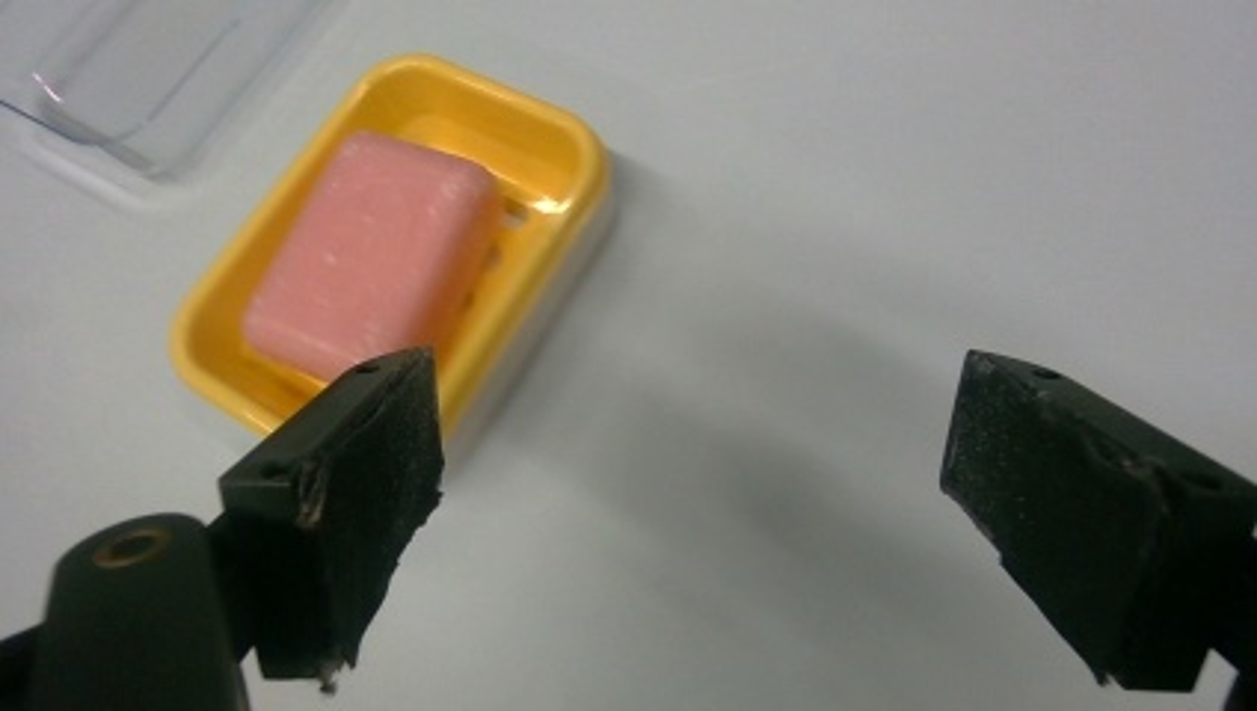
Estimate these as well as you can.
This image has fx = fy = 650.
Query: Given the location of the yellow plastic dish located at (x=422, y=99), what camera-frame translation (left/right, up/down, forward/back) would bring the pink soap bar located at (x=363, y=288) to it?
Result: Right 0cm, up 7cm, forward 4cm.
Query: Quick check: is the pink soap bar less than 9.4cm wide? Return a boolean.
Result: True
